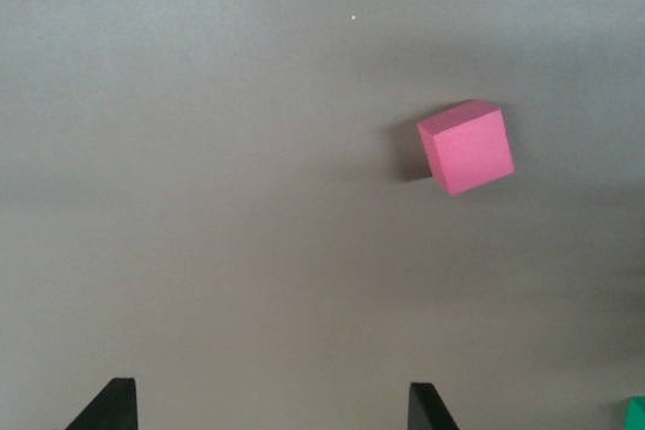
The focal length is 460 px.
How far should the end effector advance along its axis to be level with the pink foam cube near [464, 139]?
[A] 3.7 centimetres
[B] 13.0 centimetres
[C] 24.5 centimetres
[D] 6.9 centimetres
[C] 24.5 centimetres
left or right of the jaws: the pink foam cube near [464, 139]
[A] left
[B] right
[B] right
